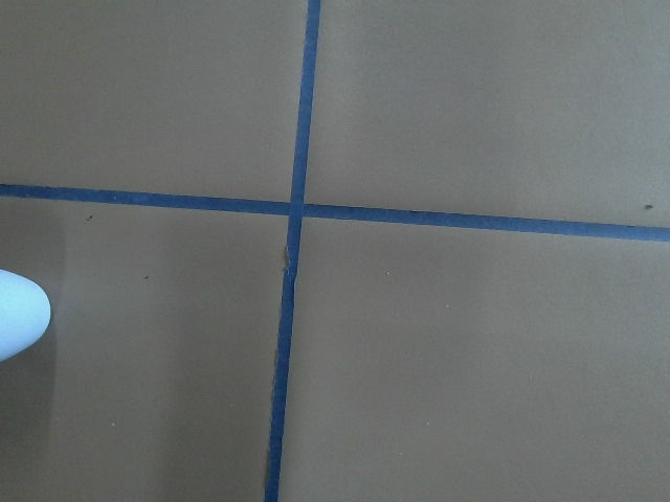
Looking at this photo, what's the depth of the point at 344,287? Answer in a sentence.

The depth of the point at 344,287 is 36.0 cm.

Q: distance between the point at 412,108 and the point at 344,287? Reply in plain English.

Straight-line distance, the point at 412,108 to the point at 344,287: 14.5 cm.

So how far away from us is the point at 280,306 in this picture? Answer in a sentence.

The distance from the camera to the point at 280,306 is 36.1 cm.

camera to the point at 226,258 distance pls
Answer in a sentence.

Looking through the camera, the point at 226,258 is about 36.5 cm away.

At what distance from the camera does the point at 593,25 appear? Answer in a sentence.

The camera sees the point at 593,25 at a depth of 36.7 cm.

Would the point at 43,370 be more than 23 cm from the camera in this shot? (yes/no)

Yes.

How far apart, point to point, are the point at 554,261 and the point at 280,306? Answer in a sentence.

The distance of the point at 554,261 from the point at 280,306 is about 20.5 cm.

